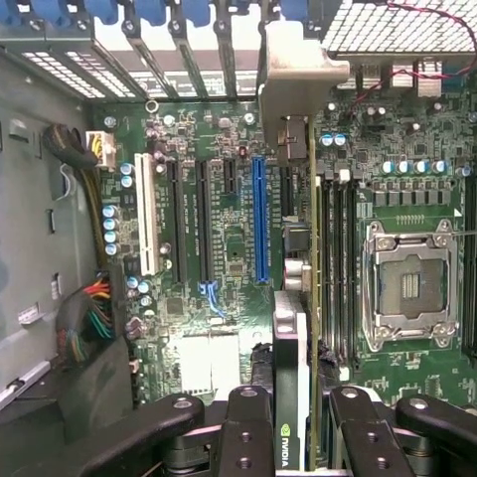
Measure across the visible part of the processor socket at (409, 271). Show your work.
Physical span ≈ 8.3 cm
Edge pixels: (409, 234), (409, 338)
Apparent span = 338 - 234 = 104 px
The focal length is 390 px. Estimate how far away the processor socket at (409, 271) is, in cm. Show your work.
Distance = focal length · physical span / apparent span = 390 · 8.3 / 104 = 31.1 cm
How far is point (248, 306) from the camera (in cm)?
29.9
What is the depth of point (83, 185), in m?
0.270
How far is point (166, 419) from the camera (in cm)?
9.1
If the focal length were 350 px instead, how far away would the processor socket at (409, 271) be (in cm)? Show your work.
Distance = focal length · physical span / apparent span = 350 · 8.3 / 104 = 27.9 cm
